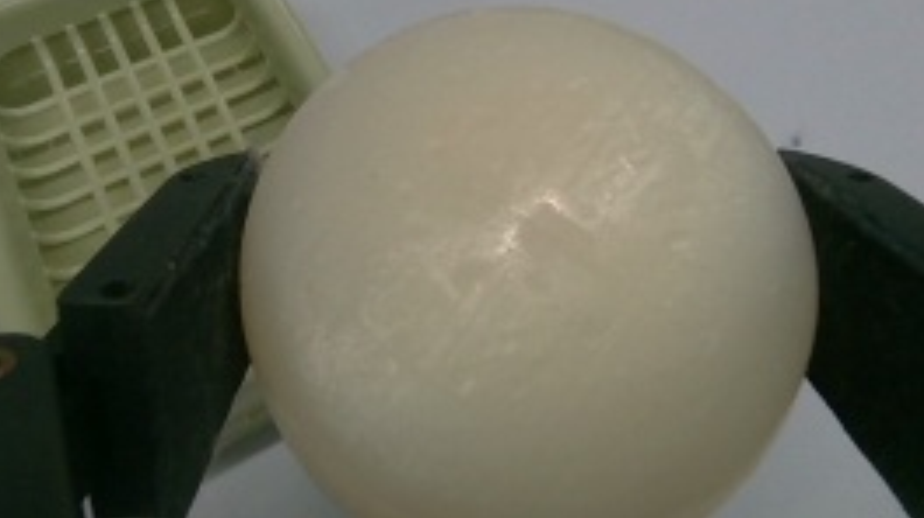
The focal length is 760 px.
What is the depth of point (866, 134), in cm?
21.6
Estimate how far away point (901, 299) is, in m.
0.074
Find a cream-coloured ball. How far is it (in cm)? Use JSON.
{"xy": [530, 253], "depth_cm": 7.4}
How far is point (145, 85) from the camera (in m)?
0.197
